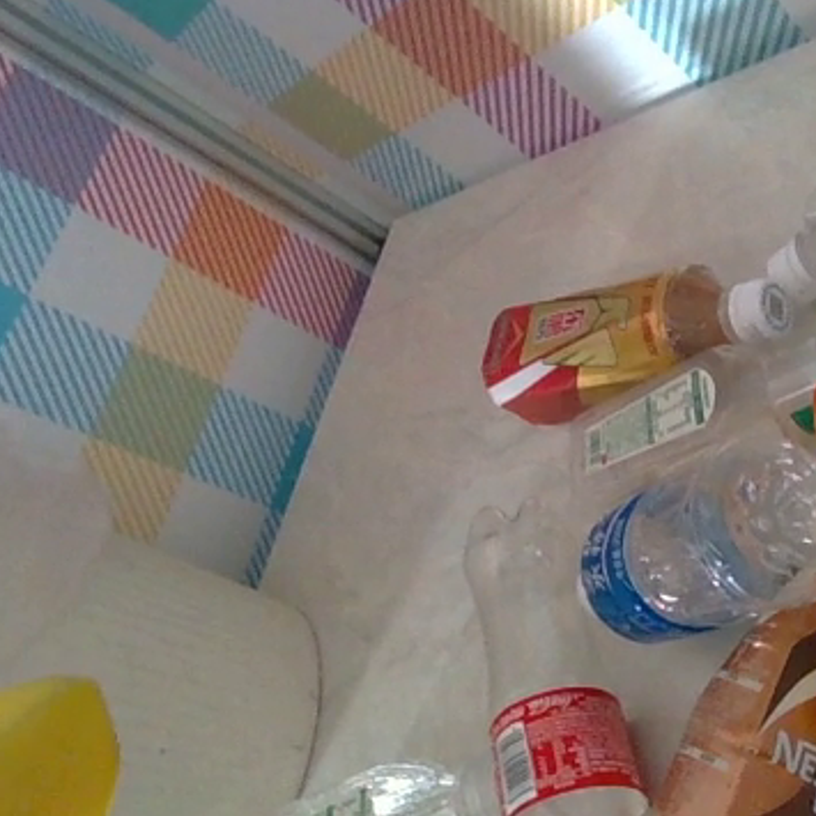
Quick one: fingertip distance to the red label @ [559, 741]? 31.0 cm
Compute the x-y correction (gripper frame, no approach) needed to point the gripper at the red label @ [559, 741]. right: 0.3 cm; down: 23.3 cm
